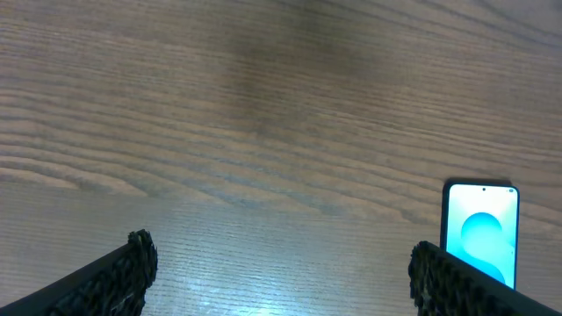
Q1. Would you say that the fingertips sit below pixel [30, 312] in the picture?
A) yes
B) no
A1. B

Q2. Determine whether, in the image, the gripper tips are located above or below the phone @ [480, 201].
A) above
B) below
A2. B

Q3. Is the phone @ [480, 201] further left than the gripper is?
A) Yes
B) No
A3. B

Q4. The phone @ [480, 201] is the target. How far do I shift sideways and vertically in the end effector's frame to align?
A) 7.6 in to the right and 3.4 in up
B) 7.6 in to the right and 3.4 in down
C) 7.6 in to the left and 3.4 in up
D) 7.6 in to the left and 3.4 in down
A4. B

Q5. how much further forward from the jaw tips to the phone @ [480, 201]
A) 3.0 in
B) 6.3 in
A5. B

